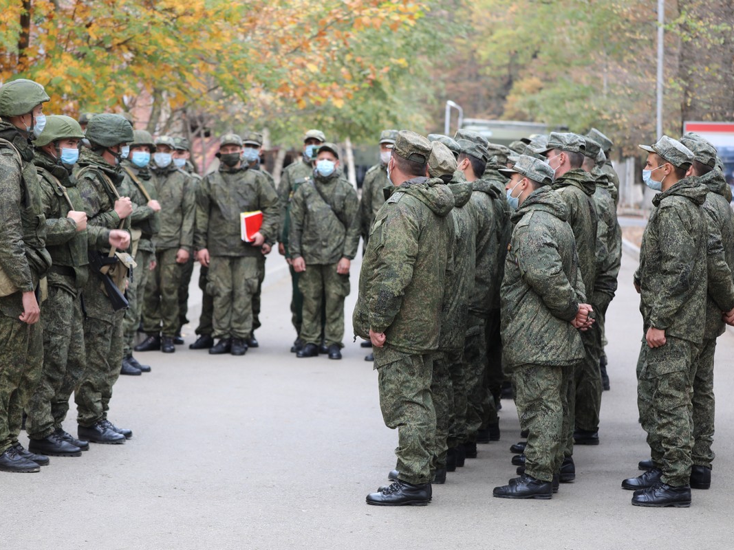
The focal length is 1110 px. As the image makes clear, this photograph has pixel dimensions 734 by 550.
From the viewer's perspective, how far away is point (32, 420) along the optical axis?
714 centimetres

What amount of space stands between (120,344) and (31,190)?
1.63 m

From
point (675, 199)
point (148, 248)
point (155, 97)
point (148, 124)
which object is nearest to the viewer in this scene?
point (675, 199)

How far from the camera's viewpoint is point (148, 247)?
34.9 feet

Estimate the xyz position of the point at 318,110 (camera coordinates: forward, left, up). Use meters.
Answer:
(26.77, 1.16, 3.96)

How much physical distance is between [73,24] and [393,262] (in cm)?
732

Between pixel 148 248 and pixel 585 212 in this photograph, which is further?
pixel 148 248

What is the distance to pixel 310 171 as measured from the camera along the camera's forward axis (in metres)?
13.4

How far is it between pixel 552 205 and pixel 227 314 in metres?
6.31

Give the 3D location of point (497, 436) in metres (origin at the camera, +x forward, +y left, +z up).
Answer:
(8.19, -0.96, -1.19)

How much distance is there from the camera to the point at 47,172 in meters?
6.99

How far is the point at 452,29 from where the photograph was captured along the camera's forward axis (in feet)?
91.7

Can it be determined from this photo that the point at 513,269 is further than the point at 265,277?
No

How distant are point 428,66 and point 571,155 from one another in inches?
1053

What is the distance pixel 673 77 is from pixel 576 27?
25.5 ft

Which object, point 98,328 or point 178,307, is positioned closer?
point 98,328

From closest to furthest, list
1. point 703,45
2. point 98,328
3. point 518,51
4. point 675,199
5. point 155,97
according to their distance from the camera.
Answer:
point 675,199
point 98,328
point 155,97
point 703,45
point 518,51

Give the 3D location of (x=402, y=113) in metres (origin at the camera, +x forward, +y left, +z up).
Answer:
(29.09, -0.92, 4.22)

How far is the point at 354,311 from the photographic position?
248 inches

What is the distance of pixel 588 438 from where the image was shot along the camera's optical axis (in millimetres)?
7993

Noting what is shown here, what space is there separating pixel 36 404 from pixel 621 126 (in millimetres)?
29424

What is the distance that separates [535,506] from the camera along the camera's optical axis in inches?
248

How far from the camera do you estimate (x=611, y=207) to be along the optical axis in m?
8.57
